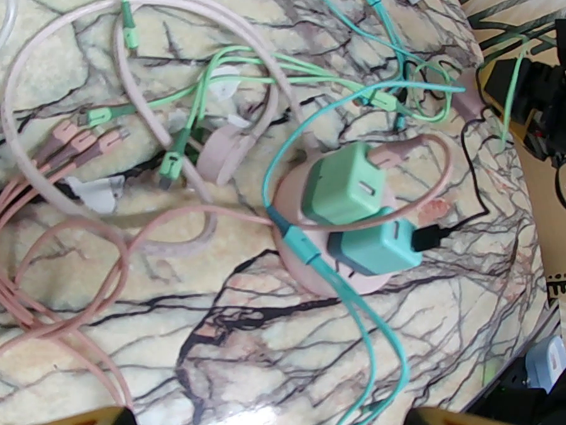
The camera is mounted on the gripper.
Turning the picture 90 degrees clockwise into portrait, which half would hold the teal plug at (375, 250), the bottom or top?
Bottom.

Suppose a toy car drives from the teal plug at (375, 250) straight to the photo's left side. Does it have to cross the middle of the photo?
Yes.

With the picture turned half a revolution, where would the gripper lie relative to the light green plug at (344, 189), left or right?
Right.

